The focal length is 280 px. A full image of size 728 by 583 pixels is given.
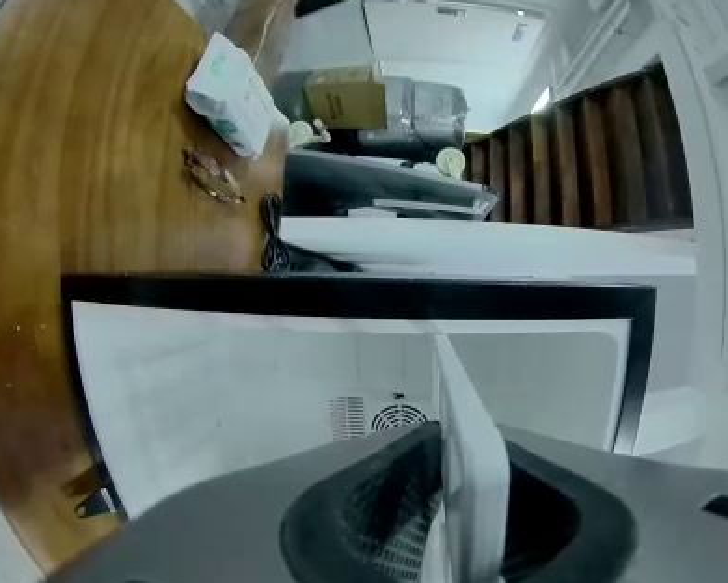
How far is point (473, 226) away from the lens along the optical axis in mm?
1166

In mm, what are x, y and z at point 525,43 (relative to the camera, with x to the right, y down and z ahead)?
(1690, -2977, 2276)

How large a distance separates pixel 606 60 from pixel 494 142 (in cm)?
139.3

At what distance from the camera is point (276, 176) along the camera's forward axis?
63.4 centimetres

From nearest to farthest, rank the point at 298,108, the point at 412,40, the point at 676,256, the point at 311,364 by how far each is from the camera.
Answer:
1. the point at 311,364
2. the point at 676,256
3. the point at 298,108
4. the point at 412,40

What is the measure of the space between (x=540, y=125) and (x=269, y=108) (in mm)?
2620

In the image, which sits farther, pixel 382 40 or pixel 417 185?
pixel 382 40

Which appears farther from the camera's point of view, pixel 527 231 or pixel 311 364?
pixel 527 231

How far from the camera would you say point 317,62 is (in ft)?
5.544

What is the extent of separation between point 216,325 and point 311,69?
6.841 feet

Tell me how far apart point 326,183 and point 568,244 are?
50.13 inches

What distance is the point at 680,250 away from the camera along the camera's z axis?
91.2cm

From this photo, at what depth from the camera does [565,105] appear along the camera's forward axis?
1741mm

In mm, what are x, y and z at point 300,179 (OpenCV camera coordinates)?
(-359, -600, 1510)

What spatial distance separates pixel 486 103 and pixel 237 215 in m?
4.564

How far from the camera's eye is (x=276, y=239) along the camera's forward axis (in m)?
0.621

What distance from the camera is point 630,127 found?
1281mm

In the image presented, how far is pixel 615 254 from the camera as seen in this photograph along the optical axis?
3.437 feet

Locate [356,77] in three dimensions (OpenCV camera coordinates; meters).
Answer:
(-0.110, -1.292, 1.500)

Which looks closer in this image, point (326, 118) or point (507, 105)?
point (326, 118)

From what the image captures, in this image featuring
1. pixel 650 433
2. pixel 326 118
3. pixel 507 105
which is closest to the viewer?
pixel 650 433

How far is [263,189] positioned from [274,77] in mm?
1130

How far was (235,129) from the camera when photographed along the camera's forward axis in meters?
0.410
